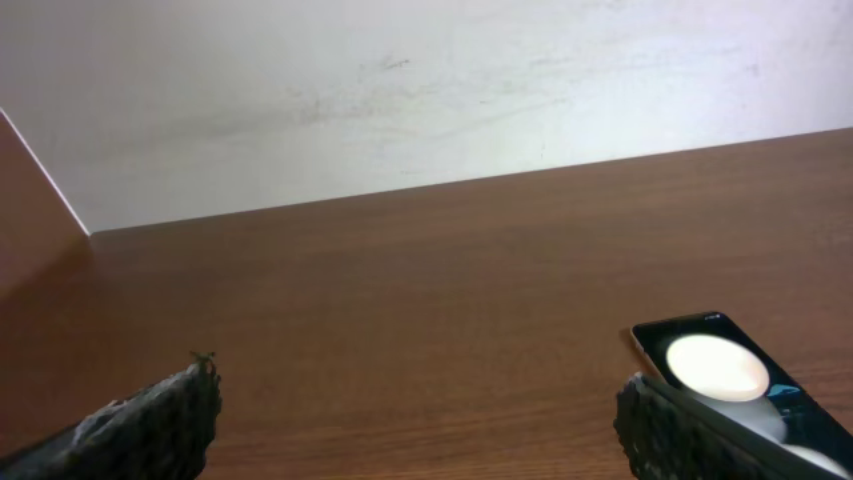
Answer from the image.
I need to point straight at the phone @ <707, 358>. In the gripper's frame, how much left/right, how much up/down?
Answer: It's 7.5 inches to the right and 5.0 inches down in the gripper's frame.
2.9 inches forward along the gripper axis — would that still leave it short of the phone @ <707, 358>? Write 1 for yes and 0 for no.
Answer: 1
